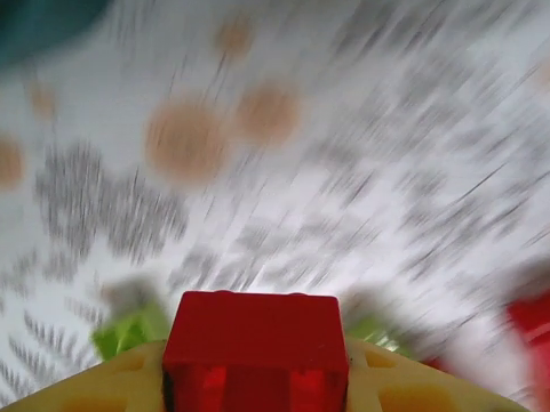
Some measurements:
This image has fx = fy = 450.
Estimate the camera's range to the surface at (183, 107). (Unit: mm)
Estimated at 212 mm.
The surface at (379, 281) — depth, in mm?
It's roughly 217 mm from the lens.
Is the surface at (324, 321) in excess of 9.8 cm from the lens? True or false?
False.
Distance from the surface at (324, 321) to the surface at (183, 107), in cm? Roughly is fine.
About 16 cm.
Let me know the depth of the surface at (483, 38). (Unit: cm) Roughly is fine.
Its depth is about 19 cm.
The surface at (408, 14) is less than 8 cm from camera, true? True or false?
False.
